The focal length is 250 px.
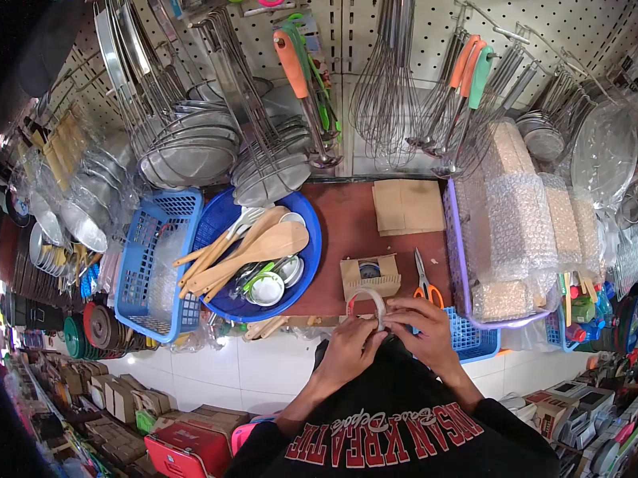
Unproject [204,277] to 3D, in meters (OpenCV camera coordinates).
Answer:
(-0.264, 0.086, 0.511)

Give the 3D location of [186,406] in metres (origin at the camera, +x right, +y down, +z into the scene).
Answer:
(-0.986, 1.154, 1.235)

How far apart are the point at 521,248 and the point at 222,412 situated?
1.69 metres

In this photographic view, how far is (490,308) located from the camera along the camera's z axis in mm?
416

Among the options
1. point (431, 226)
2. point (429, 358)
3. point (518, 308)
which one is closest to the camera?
point (429, 358)

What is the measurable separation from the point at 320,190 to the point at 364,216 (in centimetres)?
15.8

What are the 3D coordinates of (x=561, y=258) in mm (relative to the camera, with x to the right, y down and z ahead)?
(419, 35, 268)

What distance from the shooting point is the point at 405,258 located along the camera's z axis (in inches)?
25.28

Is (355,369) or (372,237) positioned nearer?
(355,369)

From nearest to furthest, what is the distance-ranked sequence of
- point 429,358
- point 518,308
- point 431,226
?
point 429,358
point 518,308
point 431,226

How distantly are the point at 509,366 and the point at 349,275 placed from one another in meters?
1.45

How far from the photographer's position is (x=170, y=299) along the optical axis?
638 millimetres

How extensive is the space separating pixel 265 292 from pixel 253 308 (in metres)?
0.07

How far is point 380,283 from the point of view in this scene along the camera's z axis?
1.760 feet

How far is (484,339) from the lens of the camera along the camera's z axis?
2.773 ft

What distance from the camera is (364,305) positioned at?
451 mm

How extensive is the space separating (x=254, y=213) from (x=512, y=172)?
567 millimetres

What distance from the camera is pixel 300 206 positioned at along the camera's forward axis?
23.37 inches

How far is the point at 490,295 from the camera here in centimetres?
42.3

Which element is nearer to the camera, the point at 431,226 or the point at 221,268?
the point at 221,268

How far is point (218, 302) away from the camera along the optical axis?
59.2 centimetres

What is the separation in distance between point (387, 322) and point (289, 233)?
0.35 m

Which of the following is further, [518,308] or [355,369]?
[518,308]
